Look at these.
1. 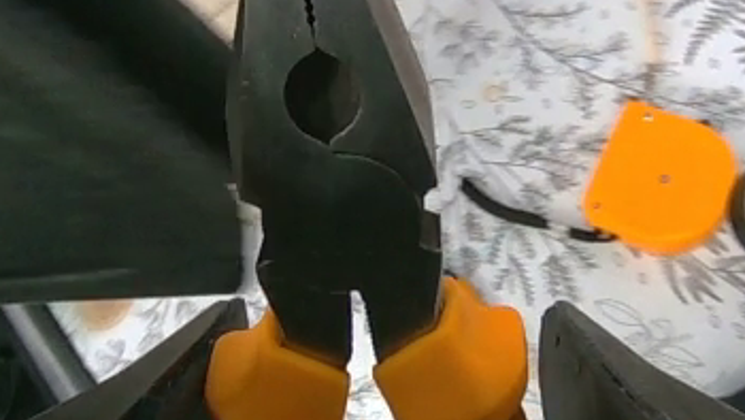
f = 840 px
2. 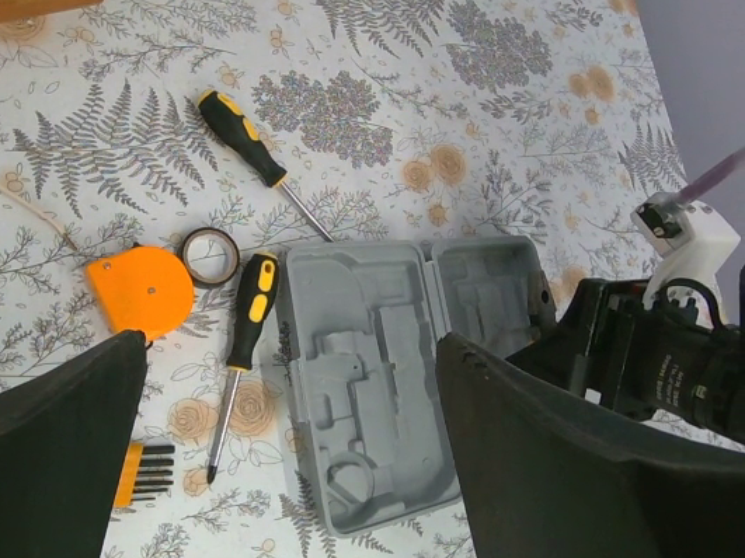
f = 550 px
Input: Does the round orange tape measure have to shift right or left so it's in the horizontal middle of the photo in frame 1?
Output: left
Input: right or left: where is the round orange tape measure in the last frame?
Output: left
